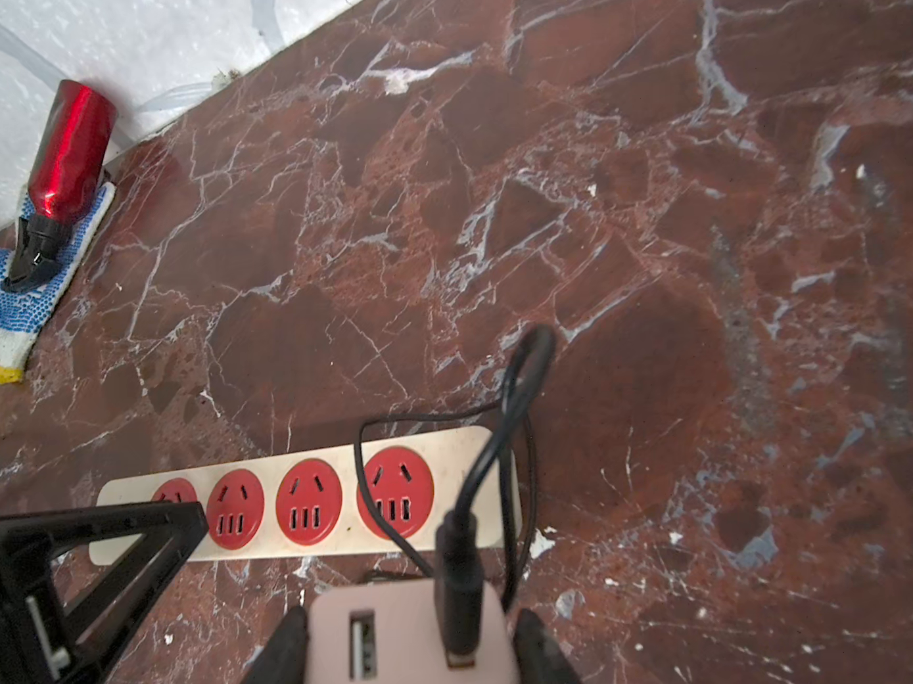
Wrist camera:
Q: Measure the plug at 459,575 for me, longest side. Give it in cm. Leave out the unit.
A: 2.5
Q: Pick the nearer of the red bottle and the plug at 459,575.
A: plug
